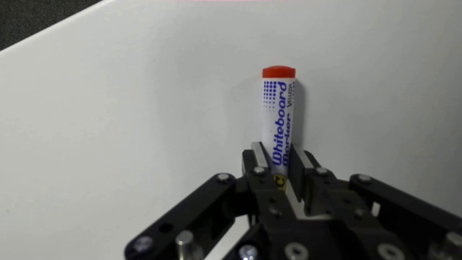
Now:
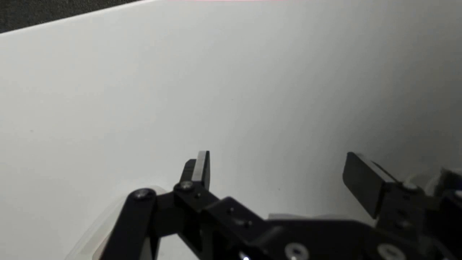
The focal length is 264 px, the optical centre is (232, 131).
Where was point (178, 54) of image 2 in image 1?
[197, 62]
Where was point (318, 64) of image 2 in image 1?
[419, 31]
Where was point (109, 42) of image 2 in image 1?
[92, 66]
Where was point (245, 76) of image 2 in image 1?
[305, 74]
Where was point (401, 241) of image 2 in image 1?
on the gripper
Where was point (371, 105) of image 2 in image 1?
out of view
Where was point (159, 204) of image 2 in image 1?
on the gripper
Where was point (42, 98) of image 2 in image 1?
[16, 164]
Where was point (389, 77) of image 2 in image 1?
out of view
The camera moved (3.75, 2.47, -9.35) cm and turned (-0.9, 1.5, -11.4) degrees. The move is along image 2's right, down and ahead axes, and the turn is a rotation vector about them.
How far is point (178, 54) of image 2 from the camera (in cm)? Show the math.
Same point in image 1: (197, 62)
Lens distortion: small
Without the rotation = (197, 62) rotated by (0.9, -1.5, 11.4) degrees = (205, 51)
Shift in x = 205 - 178 = 27 px
Pixels from centre = 205 - 232 = -27 px
Depth = (focal length · move right - pixels from centre · move ahead) / shift = (264 · 3.75 - (-27) · (-9.35)) / 27 = (990 - 252.45) / 27 = 737.55 / 27 = 27.3 cm
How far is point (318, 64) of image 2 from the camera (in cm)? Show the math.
Same point in image 1: (419, 31)
Lens distortion: small
Without the rotation = (419, 31) rotated by (0.9, -1.5, 11.4) degrees = (426, 66)
Shift in x = 426 - 318 = 108 px
Pixels from centre = 426 - 232 = 194 px
Depth = (focal length · move right - pixels from centre · move ahead) / shift = (264 · 3.75 - 194 · (-9.35)) / 108 = (990 - (-1813.9)) / 108 = 2803.9 / 108 = 26.0 cm
